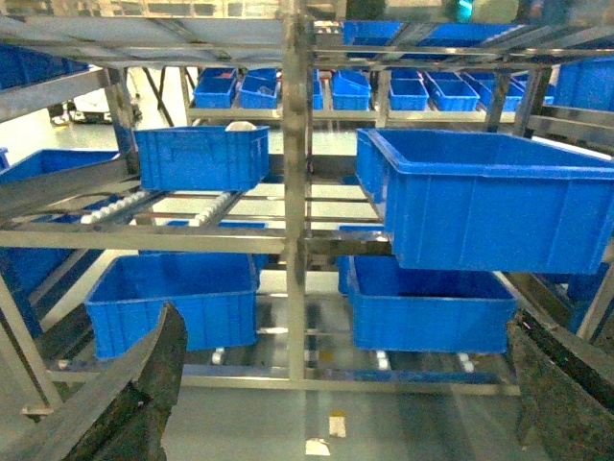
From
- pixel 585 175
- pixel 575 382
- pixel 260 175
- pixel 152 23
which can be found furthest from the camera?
pixel 260 175

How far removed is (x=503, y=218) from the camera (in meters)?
0.575

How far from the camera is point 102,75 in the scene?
3.972 ft

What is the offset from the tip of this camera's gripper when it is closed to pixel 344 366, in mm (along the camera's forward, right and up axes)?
(1219, 93, -415)

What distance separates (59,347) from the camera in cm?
104.8

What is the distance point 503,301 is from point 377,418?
1.702 ft

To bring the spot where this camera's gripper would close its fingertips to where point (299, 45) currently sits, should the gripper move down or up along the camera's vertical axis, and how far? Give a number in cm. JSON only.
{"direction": "up", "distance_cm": 33.3}

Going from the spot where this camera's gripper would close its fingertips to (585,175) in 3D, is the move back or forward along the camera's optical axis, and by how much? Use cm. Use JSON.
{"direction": "forward", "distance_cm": 43.6}

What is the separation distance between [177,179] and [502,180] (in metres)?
0.808

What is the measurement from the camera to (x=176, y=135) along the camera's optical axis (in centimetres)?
100.1

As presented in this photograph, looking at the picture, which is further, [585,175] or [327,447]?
[327,447]

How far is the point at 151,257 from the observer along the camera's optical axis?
120.9 cm

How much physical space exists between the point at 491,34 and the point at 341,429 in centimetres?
106.6

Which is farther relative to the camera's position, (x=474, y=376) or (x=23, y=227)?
(x=474, y=376)

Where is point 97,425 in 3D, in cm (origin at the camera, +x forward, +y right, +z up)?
(6.4, -3.6, -3.1)

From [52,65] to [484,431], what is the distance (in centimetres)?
162.4

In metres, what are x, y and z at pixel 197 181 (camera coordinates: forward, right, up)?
(1.042, -0.318, 0.156)

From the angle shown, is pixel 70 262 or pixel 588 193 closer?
pixel 588 193

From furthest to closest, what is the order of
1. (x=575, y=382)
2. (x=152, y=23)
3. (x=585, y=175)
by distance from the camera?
(x=152, y=23)
(x=585, y=175)
(x=575, y=382)

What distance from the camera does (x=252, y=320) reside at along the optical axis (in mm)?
1040

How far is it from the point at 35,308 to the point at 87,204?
1.012 feet

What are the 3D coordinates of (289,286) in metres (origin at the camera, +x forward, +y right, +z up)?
(0.833, -0.056, -0.103)

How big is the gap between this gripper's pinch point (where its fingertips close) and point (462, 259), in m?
0.551

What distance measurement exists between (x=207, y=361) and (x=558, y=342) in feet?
4.373

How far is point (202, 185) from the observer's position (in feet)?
3.442

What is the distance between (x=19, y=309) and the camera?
87.5 centimetres

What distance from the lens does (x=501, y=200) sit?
562 millimetres
